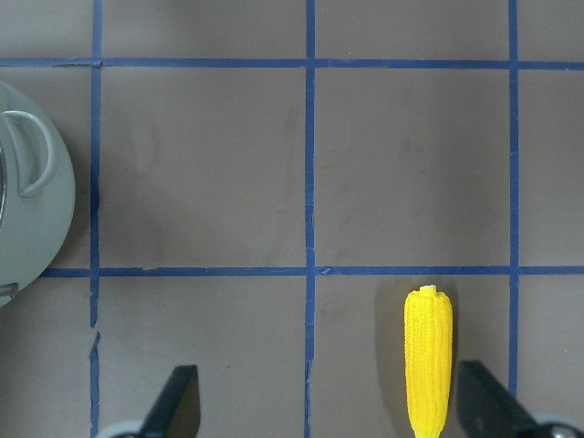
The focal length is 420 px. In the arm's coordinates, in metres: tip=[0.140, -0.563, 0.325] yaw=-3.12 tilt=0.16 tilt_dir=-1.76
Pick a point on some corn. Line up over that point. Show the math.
Corn: pixel (426, 309)
Going straight down, the gripper lands at: (298, 286)
Gap right in the image ≈ 0.134 m
Gap up in the image ≈ -0.023 m
Image right, in the arm's axes = (cos(yaw), sin(yaw)) = (cos(-3.12), sin(-3.12)) = (-1.000, -0.022)
Image up, in the arm's axes = (-sin(yaw), cos(yaw)) = (0.022, -1.000)
Move = gap right × image right + gap up × image up = 0.134 × (-1.000, -0.022) + (-0.023) × (0.022, -1.000) = (-0.135, 0.020) m
Target = tip + move = (0.140, -0.563) + (-0.135, 0.020) = (0.005, -0.543) m
Length of the move = √((-0.135)² + 0.020²) = 0.136 m
Already lined up (within 0.02 m)? 0.136 ≥ 0.02, so no
